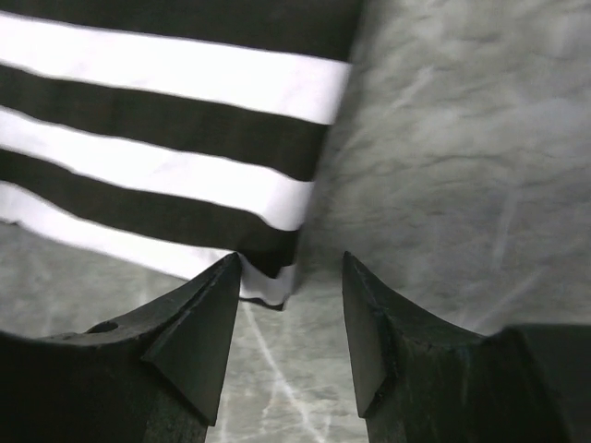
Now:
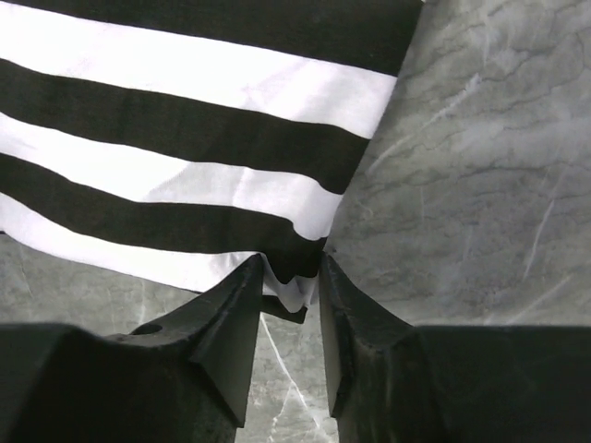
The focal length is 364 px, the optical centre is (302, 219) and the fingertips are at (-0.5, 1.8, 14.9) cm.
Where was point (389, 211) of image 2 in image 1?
[356, 202]
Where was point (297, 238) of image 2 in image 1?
[271, 230]
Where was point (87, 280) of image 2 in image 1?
[97, 269]
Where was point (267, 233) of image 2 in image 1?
[241, 223]
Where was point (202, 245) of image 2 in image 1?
[183, 236]
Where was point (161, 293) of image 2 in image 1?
[158, 282]
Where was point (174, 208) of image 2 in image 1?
[160, 197]
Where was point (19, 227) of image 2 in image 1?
[34, 216]
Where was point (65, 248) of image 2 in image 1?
[71, 238]
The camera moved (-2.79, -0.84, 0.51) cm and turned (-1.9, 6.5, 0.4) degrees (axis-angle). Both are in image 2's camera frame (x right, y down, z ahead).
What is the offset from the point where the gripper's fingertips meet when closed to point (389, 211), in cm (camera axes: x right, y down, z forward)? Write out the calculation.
Match in image 1: (356, 202)
Lens distortion: small
Without the rotation = (356, 202) rotated by (1.9, -6.5, -0.4) degrees = (314, 190)
Parallax in x = 314 - 389 = -75 px
Pixels from centre = 314 - 302 = 12 px
Depth = (focal length · move right - pixels from centre · move ahead) / parallax = (364 · (-2.79) - 12 · 0.51) / (-75) = (-1015.56 - 6.12) / (-75) = -1021.68 / (-75) = 13.6 cm
Right of the camera = (x - centre x) · depth / focal length = (389 - 302) · 13.6 / 364 = 3.3 cm
Down from the camera = (y - centre y) · depth / focal length = (211 - 219) · 13.6 / 364 = -0.3 cm
Offset = (right, down, depth) - fingertips = (3.3, -0.3, 13.6) - (-0.5, 1.8, 14.9) = (3.8, -2.1, -1.3) cm
Would closing now pinch that exact spot? no
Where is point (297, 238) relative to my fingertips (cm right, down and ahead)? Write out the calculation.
Match in image 1: (271, 230)
Lens distortion: small
Without the rotation = (271, 230) rotated by (1.9, -6.5, -0.4) degrees = (229, 218)
Parallax in x = 229 - 297 = -68 px
Pixels from centre = 229 - 302 = -73 px
Depth = (focal length · move right - pixels from centre · move ahead) / parallax = (364 · (-2.79) - (-73) · 0.51) / (-68) = (-1015.56 - (-37.23)) / (-68) = -978.33 / (-68) = 14.4 cm
Right of the camera = (x - centre x) · depth / focal length = (297 - 302) · 14.4 / 364 = -0.2 cm
Down from the camera = (y - centre y) · depth / focal length = (238 - 219) · 14.4 / 364 = 0.8 cm
Offset = (right, down, depth) - fingertips = (-0.2, 0.8, 14.4) - (-0.5, 1.8, 14.9) = (0.3, -1.0, -0.5) cm
Would closing now pinch that exact spot? maybe
